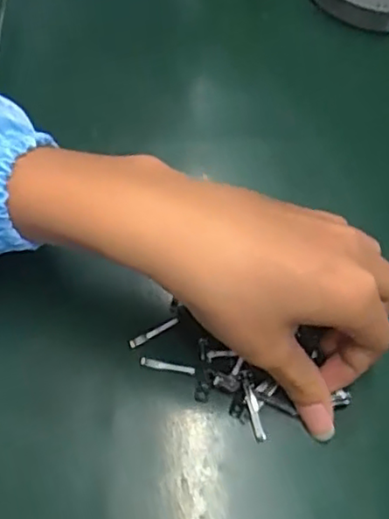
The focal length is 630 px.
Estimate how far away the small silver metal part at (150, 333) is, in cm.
32.5
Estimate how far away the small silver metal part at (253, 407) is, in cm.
30.6
